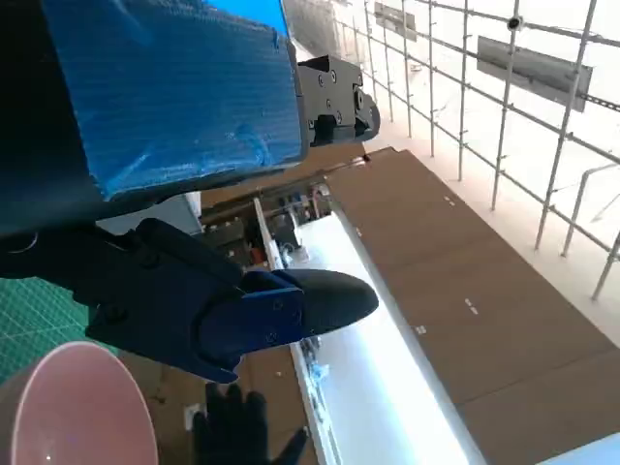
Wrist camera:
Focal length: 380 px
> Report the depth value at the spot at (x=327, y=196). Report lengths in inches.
approximately 150.8 in
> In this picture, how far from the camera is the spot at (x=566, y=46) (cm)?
approximately 247.2 cm
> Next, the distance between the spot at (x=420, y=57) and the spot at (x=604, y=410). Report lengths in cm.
approximately 361.6 cm
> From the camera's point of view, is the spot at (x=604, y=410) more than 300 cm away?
no
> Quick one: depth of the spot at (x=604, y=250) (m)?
approximately 2.626 m
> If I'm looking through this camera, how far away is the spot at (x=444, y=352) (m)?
approximately 1.989 m
